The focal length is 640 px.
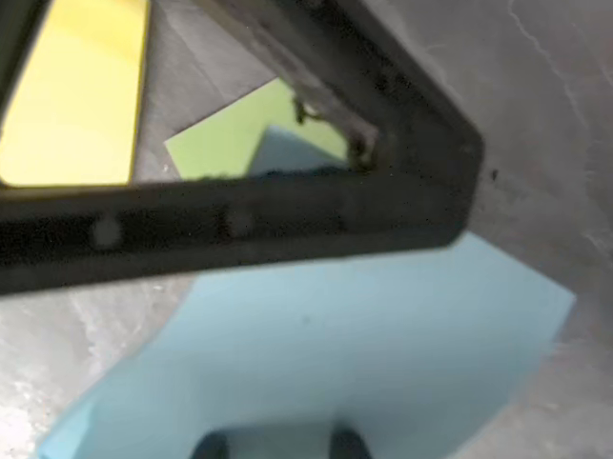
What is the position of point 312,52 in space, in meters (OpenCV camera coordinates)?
(0.001, -0.020, 0.075)

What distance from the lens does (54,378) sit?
223 mm

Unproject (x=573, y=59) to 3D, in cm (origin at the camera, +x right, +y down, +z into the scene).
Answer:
(9.7, -5.9, 23.6)

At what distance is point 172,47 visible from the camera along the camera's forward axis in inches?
8.67

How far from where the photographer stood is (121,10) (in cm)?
20.7

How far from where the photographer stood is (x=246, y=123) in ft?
0.733

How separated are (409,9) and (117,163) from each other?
116 mm

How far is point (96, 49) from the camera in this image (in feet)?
0.682

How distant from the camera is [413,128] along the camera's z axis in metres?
0.081

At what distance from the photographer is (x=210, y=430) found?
0.324ft

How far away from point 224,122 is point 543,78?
11.6 centimetres

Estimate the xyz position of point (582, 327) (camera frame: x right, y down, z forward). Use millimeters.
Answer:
(95, 29, 240)

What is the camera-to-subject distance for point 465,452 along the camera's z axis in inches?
9.38

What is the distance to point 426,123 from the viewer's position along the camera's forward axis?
0.082 metres
